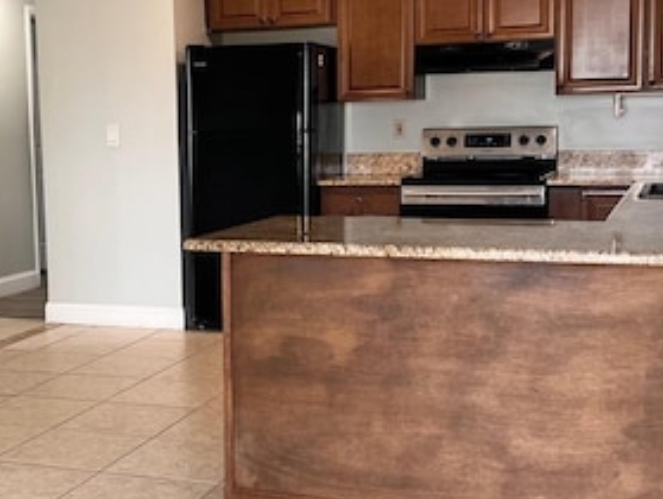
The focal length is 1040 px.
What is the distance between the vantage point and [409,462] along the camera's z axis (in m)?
3.10

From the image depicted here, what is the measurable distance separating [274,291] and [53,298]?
351cm

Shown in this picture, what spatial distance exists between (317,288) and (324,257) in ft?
0.32

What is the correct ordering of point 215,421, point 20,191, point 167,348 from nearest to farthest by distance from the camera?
1. point 215,421
2. point 167,348
3. point 20,191

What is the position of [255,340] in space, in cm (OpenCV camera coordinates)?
(-24, 28, 321)

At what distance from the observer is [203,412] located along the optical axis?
440 centimetres

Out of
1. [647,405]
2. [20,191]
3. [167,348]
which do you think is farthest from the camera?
[20,191]

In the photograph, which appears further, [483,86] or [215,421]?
[483,86]

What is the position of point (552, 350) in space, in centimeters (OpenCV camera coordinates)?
(59, 28, 295)

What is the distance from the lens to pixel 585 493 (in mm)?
2977

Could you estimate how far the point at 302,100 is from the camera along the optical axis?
582 cm

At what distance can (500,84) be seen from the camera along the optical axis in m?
6.26

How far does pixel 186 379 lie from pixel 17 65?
354cm

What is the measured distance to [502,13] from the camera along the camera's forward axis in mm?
5947

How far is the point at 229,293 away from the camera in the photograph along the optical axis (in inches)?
127

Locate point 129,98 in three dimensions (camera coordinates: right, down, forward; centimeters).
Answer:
(-119, -89, 601)

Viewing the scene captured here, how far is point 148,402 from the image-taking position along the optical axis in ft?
14.9

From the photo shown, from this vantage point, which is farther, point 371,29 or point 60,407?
point 371,29

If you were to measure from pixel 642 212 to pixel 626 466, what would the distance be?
4.37ft

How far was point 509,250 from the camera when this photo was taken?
2.85 m

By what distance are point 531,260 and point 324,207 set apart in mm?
3338

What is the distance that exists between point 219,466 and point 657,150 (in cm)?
350

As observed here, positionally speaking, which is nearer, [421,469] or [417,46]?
[421,469]
